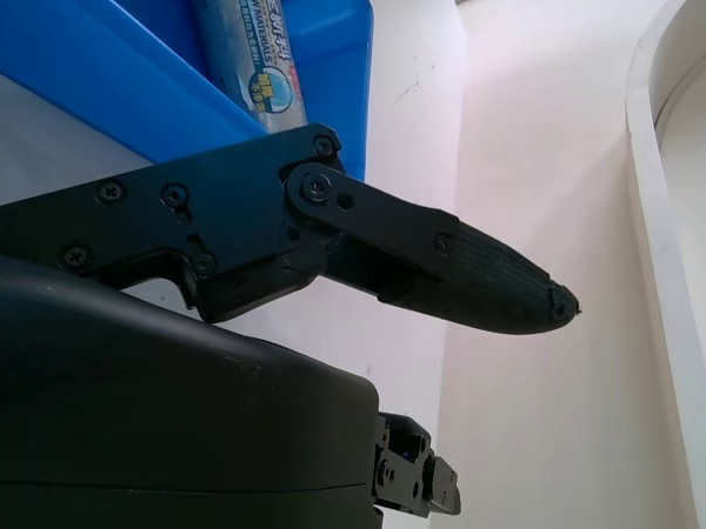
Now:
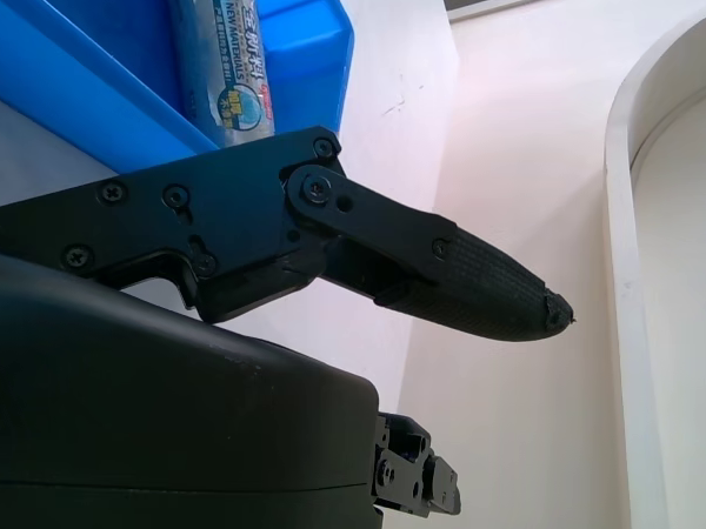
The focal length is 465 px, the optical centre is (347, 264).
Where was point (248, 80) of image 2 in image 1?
[277, 62]
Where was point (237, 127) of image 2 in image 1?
[269, 110]
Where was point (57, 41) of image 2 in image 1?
[104, 23]
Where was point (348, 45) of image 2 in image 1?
[369, 22]
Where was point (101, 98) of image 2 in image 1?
[146, 82]
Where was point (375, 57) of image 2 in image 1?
[388, 38]
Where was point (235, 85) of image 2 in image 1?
[265, 67]
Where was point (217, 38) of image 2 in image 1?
[242, 22]
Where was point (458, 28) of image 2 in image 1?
[464, 8]
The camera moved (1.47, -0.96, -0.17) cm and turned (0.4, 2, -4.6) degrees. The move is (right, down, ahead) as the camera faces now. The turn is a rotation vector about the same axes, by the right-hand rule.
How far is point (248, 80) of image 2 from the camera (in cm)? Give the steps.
Same point in image 1: (277, 62)
Lens distortion: small
With the camera's turn undone = (277, 62) rotated by (-0.4, -2, 4.6) degrees = (277, 59)
Disparity in x = 277 - 248 = 29 px
Pixels from centre = 277 - 347 = -70 px
Depth = (focal length * move right - pixels from centre * move ahead) / disparity = (465 * 1.47 - (-70) * (-0.17)) / 29 = (683.55 - 11.9) / 29 = 671.65 / 29 = 23.2 cm
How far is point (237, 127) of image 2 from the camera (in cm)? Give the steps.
Same point in image 1: (269, 110)
Lens distortion: small
With the camera's turn undone = (269, 110) rotated by (-0.4, -2, 4.6) degrees = (265, 106)
Disparity in x = 265 - 237 = 28 px
Pixels from centre = 265 - 347 = -82 px
Depth = (focal length * move right - pixels from centre * move ahead) / disparity = (465 * 1.47 - (-82) * (-0.17)) / 28 = (683.55 - 13.94) / 28 = 669.61 / 28 = 23.9 cm
